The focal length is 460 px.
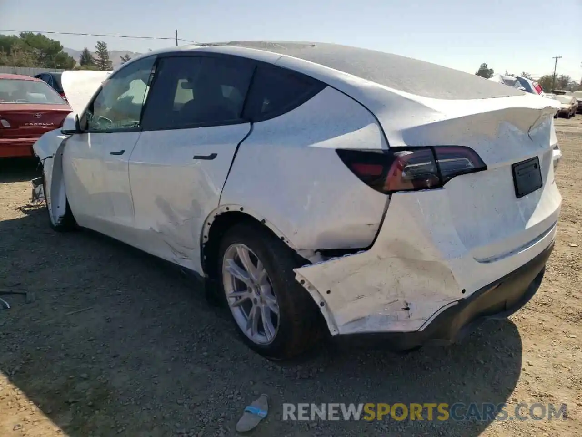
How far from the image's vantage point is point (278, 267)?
2.29 metres

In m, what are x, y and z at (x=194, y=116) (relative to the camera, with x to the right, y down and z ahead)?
(-0.60, -0.64, 2.90)

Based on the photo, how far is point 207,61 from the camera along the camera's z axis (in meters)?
2.95

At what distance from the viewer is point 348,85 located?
2191 mm

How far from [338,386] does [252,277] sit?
74 centimetres

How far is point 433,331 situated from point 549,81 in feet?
252

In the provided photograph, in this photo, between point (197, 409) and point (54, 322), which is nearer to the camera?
point (197, 409)

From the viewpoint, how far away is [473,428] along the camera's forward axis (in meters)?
2.16

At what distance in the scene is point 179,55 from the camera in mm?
3195

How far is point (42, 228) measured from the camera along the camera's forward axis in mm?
5047

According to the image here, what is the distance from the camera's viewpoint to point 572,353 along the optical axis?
269 centimetres

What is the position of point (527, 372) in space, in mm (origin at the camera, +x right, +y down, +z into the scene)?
(1293, 841, 2533)

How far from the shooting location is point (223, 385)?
246cm

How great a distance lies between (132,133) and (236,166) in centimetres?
132

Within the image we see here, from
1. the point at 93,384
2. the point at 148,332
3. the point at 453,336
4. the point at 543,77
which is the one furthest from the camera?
the point at 543,77

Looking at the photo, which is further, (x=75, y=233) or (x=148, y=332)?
(x=75, y=233)

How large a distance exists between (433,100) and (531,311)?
1.84 metres

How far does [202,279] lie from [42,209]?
389cm

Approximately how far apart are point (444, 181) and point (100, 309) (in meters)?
2.54

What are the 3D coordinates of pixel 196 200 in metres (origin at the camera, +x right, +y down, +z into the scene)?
(-0.55, -0.11, 2.71)

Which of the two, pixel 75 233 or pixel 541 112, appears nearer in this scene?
pixel 541 112

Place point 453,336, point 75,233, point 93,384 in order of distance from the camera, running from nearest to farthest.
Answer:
point 453,336 < point 93,384 < point 75,233

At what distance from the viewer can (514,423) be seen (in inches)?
85.9
